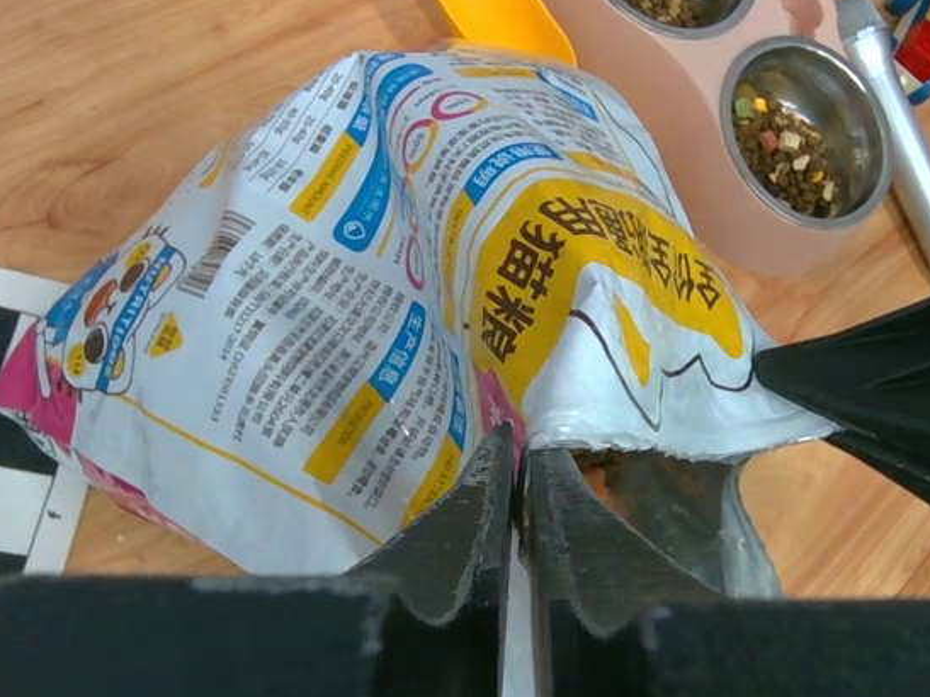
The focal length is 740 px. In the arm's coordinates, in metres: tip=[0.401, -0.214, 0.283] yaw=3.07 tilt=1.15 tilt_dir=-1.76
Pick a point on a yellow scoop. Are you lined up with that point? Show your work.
Yellow scoop: pixel (492, 4)
Where the gripper would land, going straight down: (387, 502)
Error right in the picture: about 0.038 m
Error up in the picture: about 0.284 m
Picture right, in the arm's axes = (cos(yaw), sin(yaw)) = (cos(3.07), sin(3.07)) = (-0.997, 0.072)
Picture up, in the arm's axes = (-sin(yaw), cos(yaw)) = (-0.072, -0.997)
Move = error right * picture right + error up * picture up = 0.038 * (-0.997, 0.072) + 0.284 * (-0.072, -0.997) = (-0.058, -0.280) m
New position = tip + move = (0.401, -0.214) + (-0.058, -0.280) = (0.343, -0.494) m
Distance to move = sqrt((-0.058)^2 + (-0.280)^2) = 0.286 m
Lined up (within 0.02 m)? 0.286 >= 0.02, so no
